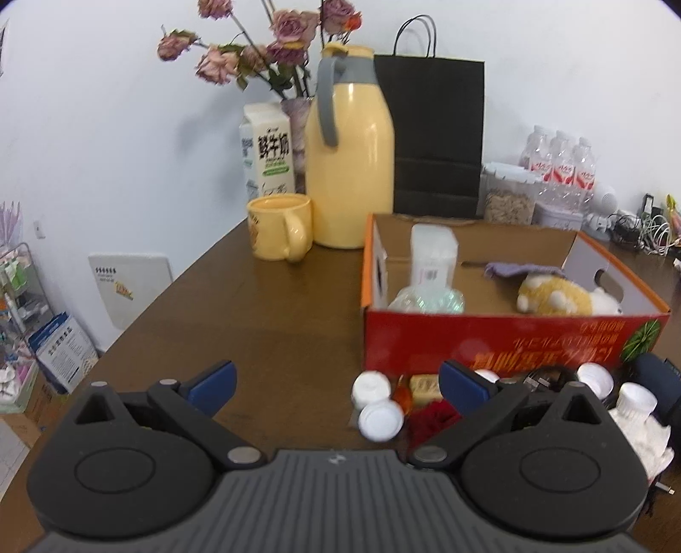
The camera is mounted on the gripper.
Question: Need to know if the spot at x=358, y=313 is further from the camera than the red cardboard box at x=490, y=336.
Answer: yes

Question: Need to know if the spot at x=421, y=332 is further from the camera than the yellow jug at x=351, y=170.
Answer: no

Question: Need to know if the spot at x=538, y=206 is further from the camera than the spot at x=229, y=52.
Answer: yes

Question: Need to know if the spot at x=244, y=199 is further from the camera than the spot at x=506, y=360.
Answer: yes

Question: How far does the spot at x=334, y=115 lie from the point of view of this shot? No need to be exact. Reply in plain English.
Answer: Estimated at 37 centimeters.

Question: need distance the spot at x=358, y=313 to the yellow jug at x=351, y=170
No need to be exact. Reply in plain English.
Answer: ~21 centimeters

